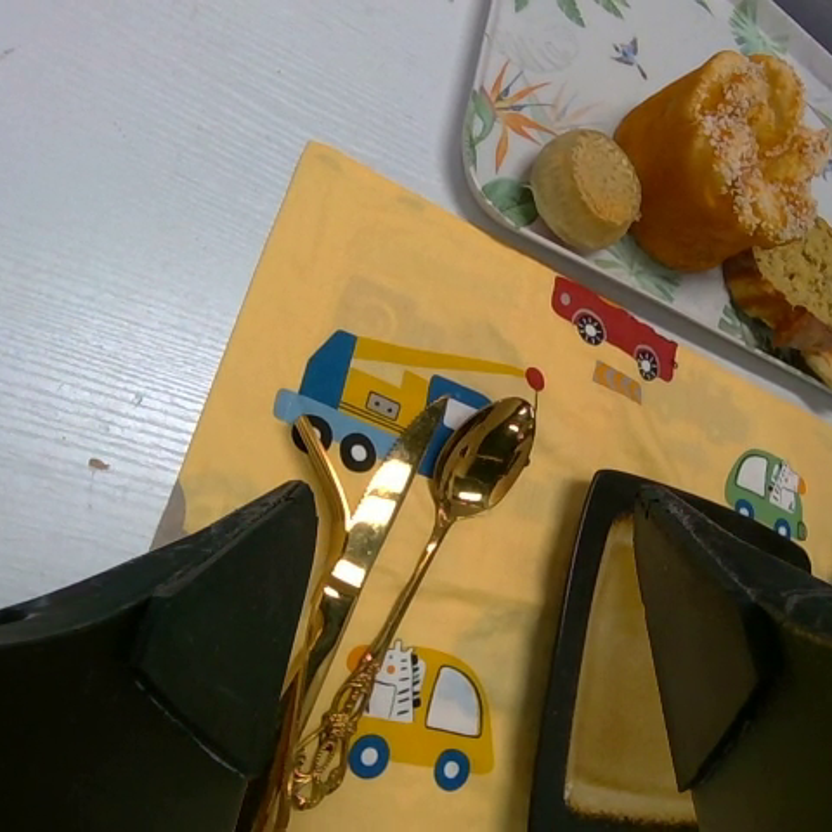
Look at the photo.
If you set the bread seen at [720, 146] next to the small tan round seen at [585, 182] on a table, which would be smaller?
The small tan round.
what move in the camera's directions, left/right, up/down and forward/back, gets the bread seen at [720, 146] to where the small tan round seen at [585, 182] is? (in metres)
Left 0.073 metres; down 0.019 metres; forward 0.003 metres.
